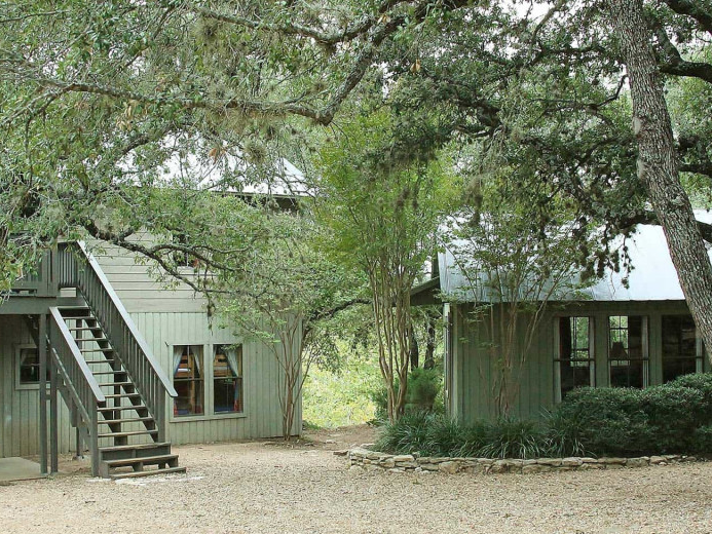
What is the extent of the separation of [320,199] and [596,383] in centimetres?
554

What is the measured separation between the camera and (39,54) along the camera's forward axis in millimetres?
7941

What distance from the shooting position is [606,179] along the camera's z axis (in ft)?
35.7

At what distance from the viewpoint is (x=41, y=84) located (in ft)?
22.5

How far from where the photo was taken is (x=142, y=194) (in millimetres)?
10451

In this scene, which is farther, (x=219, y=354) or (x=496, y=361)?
(x=219, y=354)

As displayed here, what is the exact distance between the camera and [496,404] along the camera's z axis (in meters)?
13.1

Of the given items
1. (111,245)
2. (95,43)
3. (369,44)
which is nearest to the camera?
(95,43)

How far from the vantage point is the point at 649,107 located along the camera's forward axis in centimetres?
644

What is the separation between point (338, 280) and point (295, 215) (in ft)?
5.22

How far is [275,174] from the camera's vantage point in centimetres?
1216

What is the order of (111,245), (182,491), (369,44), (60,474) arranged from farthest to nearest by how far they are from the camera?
(111,245) → (60,474) → (182,491) → (369,44)

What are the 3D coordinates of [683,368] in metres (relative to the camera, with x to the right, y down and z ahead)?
(5.50, 1.70, 14.14)

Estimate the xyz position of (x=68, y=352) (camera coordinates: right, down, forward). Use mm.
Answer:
(-4236, 1263, 12178)

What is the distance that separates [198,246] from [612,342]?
7.14 metres

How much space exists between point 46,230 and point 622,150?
6.79m

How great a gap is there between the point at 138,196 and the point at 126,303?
20.2 feet

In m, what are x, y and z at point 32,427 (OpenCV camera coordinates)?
(-5.92, 2.94, 15.12)

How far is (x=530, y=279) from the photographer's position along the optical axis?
513 inches

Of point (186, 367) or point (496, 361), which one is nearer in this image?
point (496, 361)

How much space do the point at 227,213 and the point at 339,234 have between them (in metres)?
1.77

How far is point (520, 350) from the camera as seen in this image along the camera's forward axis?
13.8m
